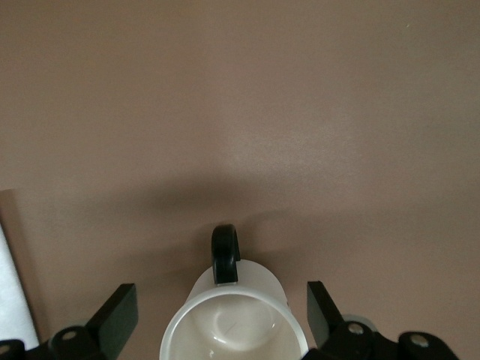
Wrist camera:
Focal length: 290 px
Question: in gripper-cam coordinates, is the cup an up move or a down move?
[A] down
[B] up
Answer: A

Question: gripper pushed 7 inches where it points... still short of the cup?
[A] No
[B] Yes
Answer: A

